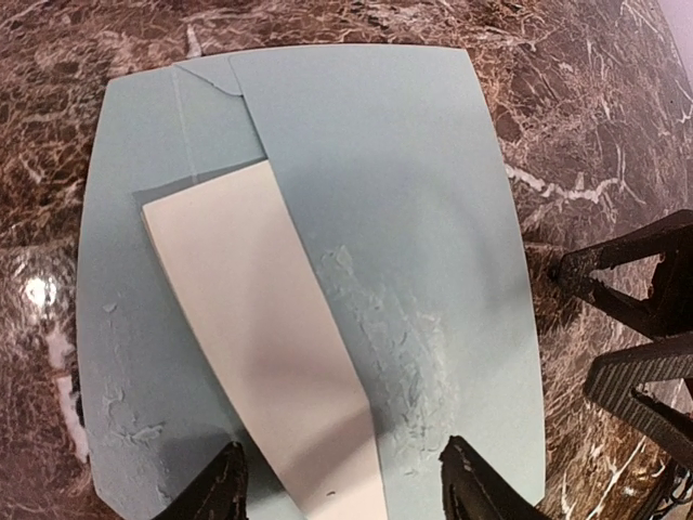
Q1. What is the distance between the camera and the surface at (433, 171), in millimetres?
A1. 120

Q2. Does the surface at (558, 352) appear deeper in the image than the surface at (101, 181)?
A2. yes

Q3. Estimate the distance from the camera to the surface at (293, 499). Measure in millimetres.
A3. 97

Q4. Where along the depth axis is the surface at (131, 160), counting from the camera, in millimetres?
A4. 85

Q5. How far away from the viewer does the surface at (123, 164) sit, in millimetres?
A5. 84

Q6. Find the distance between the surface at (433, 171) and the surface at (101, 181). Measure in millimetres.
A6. 101

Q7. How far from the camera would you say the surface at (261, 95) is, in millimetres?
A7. 98

